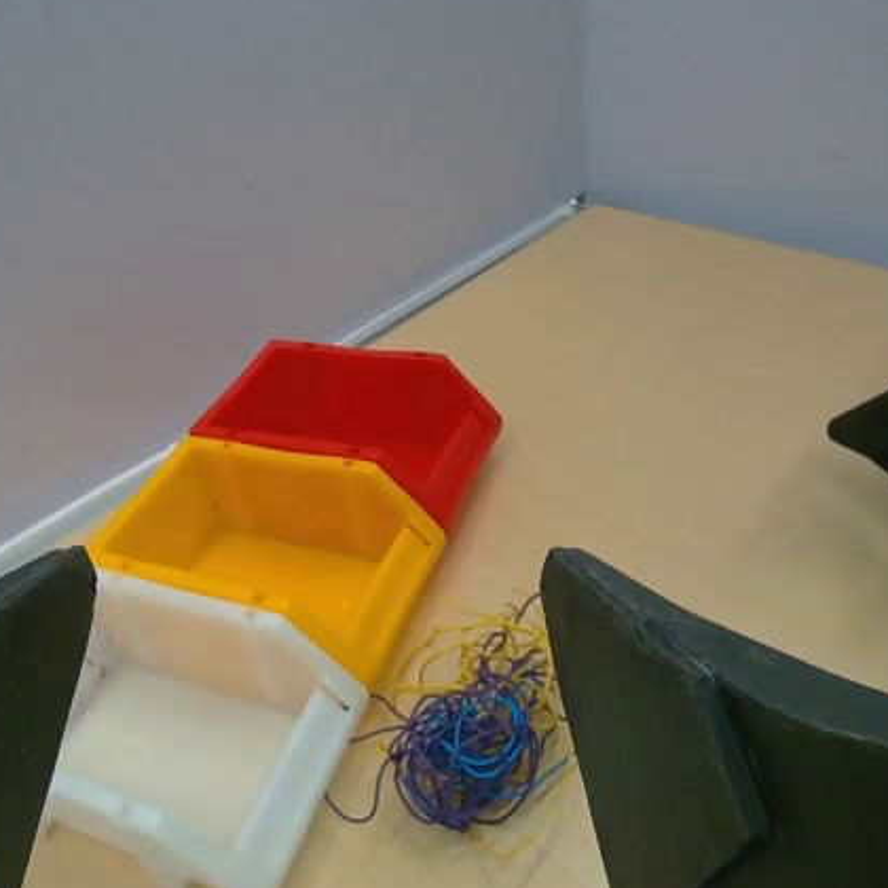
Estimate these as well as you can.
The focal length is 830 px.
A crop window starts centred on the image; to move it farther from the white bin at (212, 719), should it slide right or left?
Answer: right
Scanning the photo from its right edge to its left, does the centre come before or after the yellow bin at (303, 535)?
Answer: before
